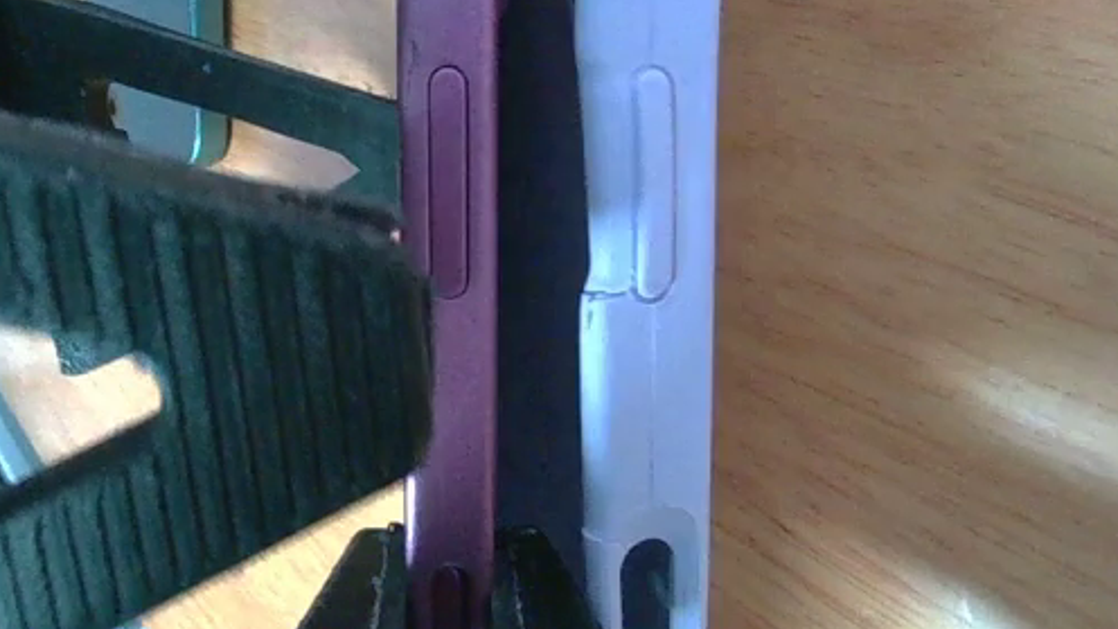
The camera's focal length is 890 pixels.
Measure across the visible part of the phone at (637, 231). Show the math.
Actual size ≈ 1.2 cm
Opposite edges: (588, 230), (712, 233)
Size in the image = √((712 - 588)² + (233 - 230)²) = 124 px
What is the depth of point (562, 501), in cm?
8.6
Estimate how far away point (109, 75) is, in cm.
14.2
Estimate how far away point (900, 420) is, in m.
0.10
